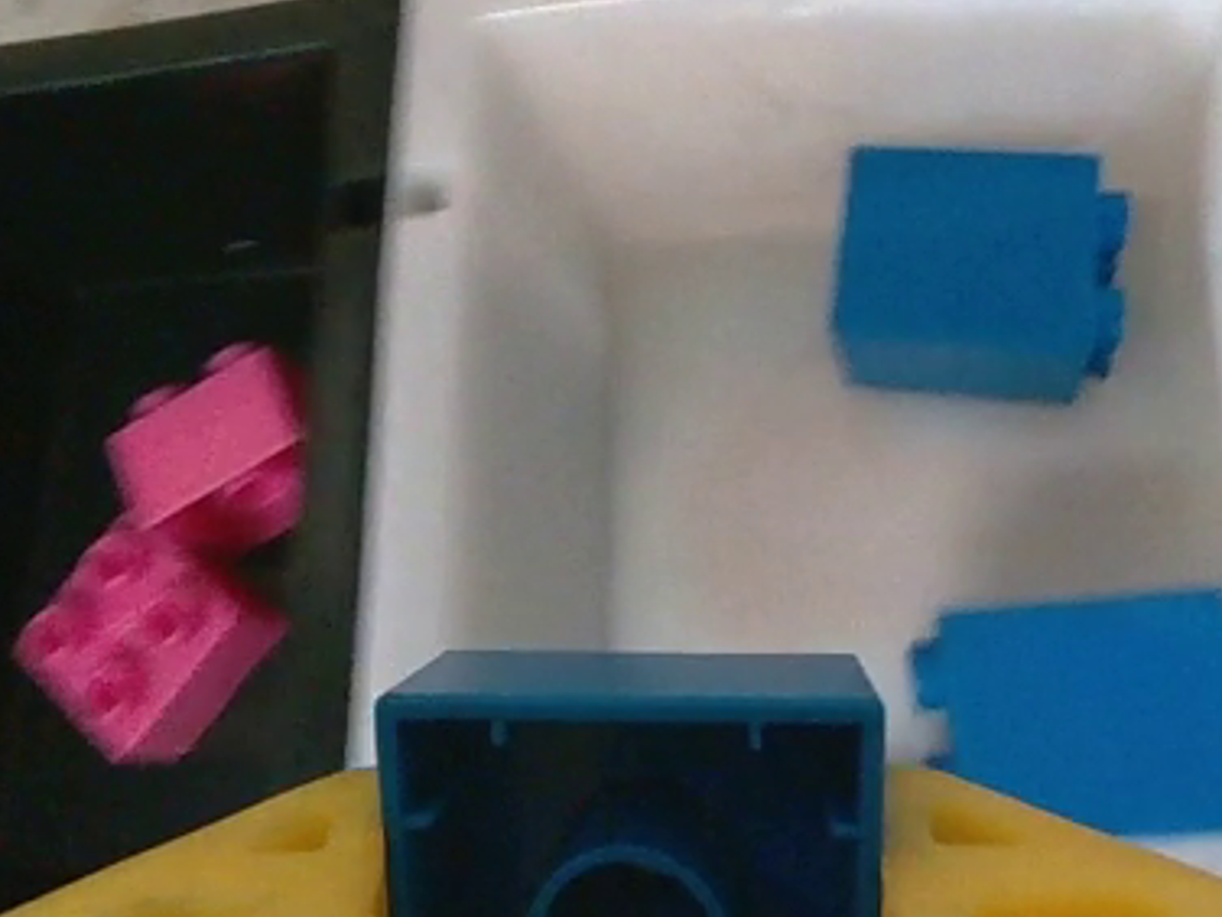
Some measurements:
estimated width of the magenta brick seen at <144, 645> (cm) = 3.7
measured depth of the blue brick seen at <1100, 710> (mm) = 170
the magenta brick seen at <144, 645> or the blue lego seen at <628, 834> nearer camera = blue lego
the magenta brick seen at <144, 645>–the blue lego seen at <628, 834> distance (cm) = 16.9
